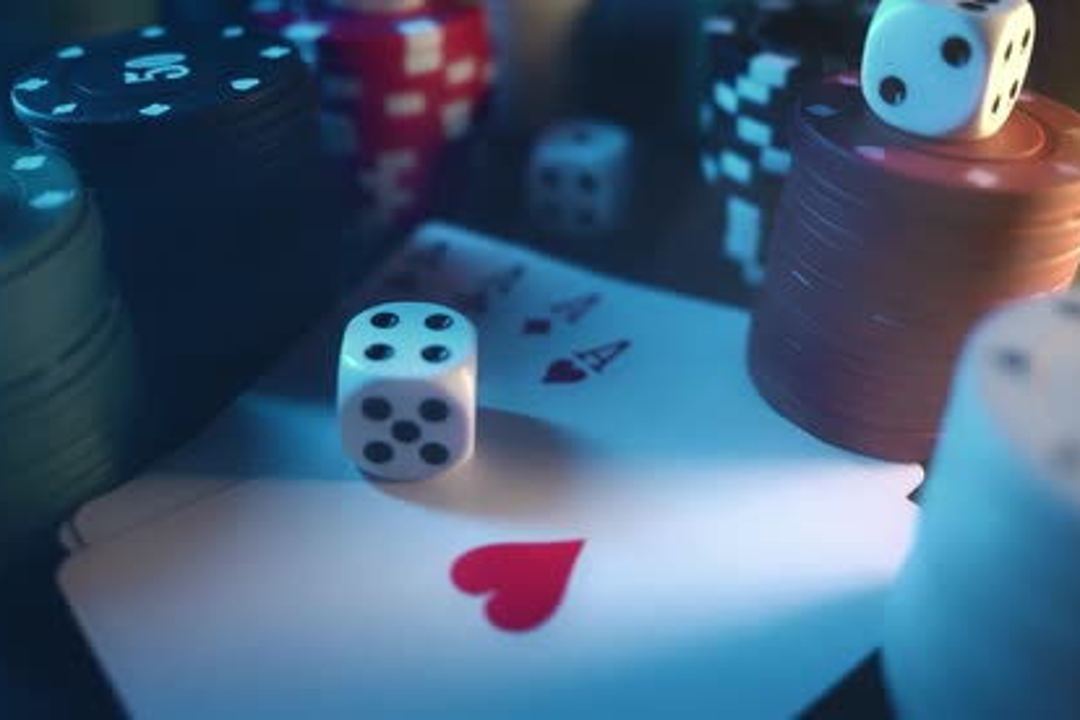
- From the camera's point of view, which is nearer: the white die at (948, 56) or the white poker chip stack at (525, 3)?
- Should be the white die.
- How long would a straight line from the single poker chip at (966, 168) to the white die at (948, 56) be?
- Roughly 1.4 centimeters.
